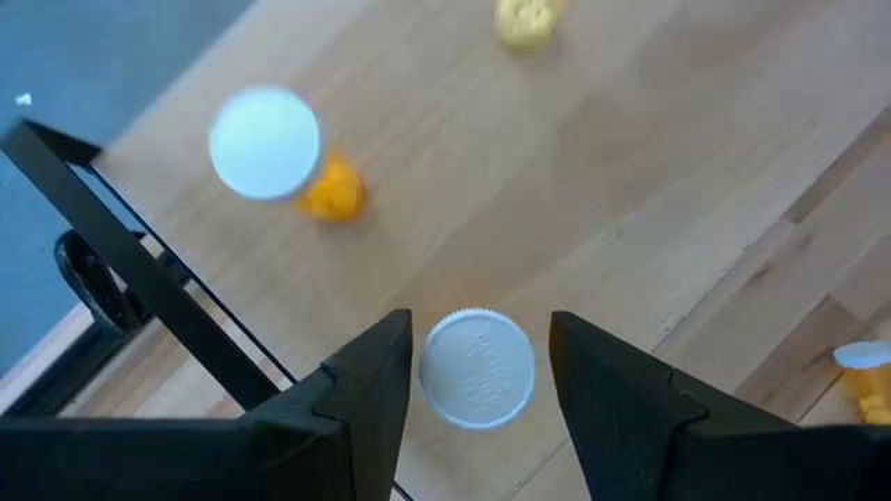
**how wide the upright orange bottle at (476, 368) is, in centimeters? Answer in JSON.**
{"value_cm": 2.6}

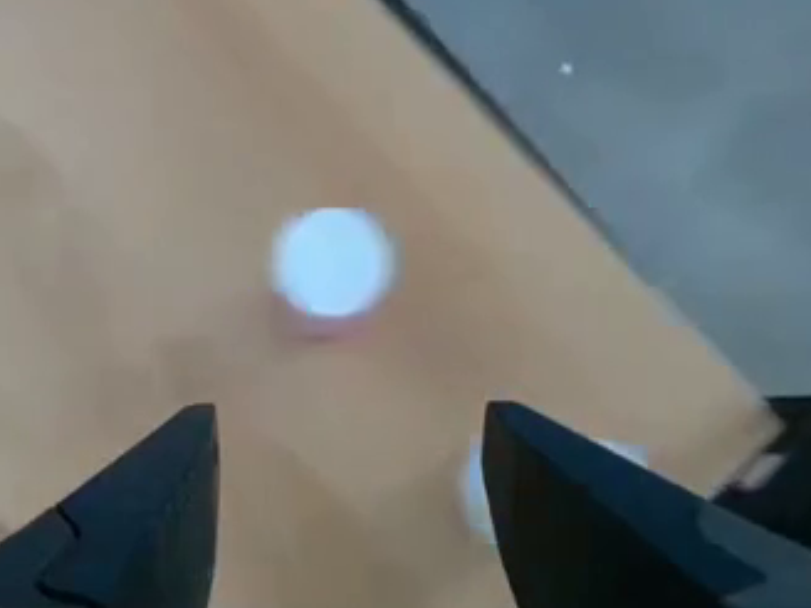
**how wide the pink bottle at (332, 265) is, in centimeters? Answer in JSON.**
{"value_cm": 2.8}

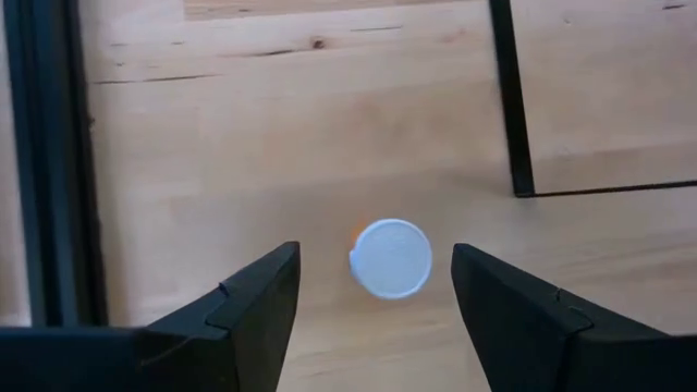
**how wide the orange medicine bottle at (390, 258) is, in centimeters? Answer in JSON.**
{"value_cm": 2.6}

